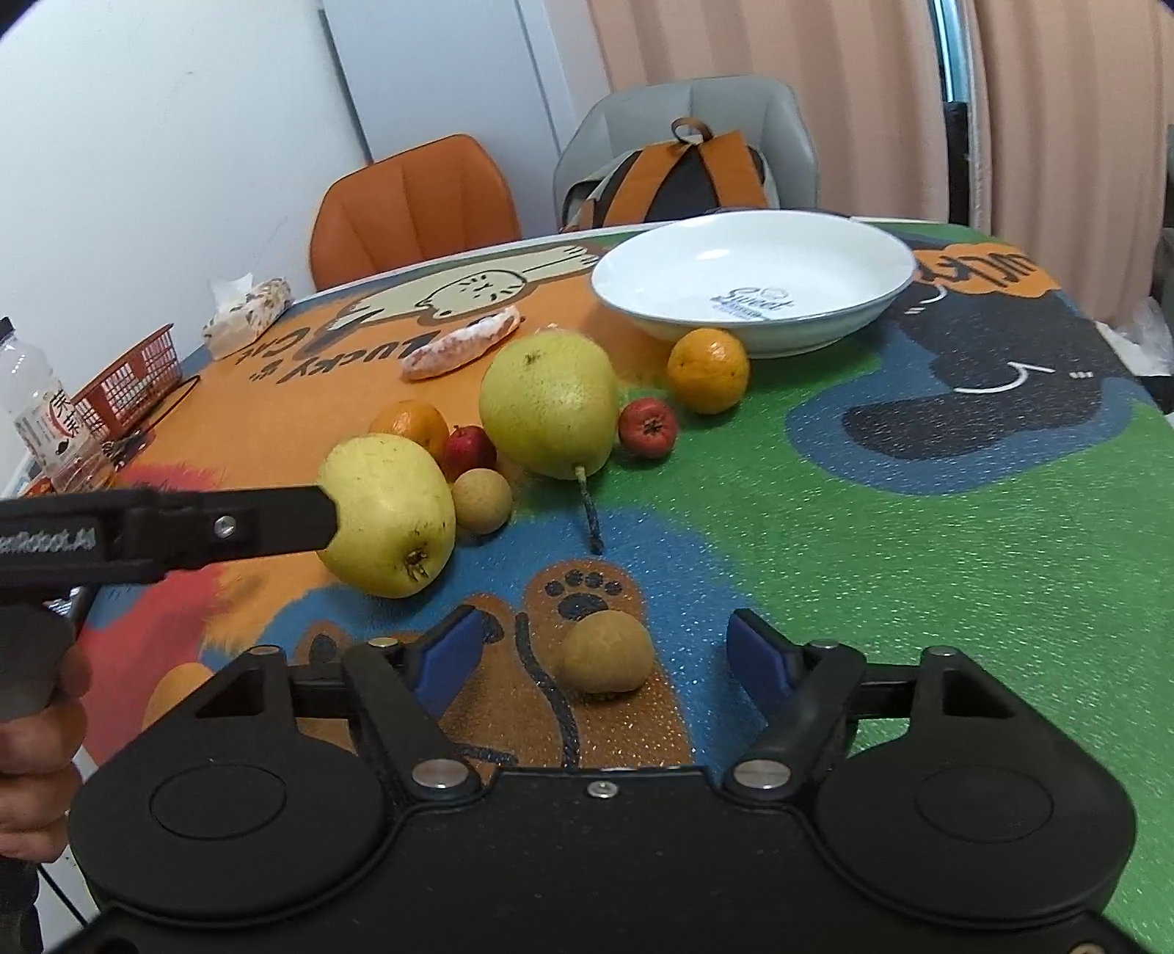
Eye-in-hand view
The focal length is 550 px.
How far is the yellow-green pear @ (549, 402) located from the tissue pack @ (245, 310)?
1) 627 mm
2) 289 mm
1
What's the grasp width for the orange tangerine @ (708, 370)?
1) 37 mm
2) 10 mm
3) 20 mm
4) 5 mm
1
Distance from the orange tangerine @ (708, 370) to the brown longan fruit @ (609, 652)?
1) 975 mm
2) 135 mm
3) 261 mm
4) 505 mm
2
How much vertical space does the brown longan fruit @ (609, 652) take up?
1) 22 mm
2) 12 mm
1
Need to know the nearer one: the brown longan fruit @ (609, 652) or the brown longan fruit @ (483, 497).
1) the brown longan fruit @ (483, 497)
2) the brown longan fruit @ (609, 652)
2
